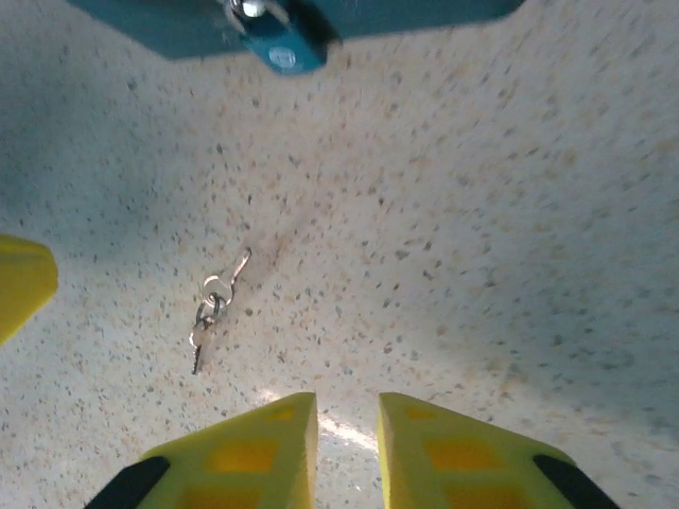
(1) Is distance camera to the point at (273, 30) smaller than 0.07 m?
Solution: No
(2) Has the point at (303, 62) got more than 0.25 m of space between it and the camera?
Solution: No
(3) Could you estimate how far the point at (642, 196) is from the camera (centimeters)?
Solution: 12.1 cm
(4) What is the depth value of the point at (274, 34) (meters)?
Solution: 0.146 m
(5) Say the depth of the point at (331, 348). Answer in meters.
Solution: 0.161 m
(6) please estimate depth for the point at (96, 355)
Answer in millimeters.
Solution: 218 mm
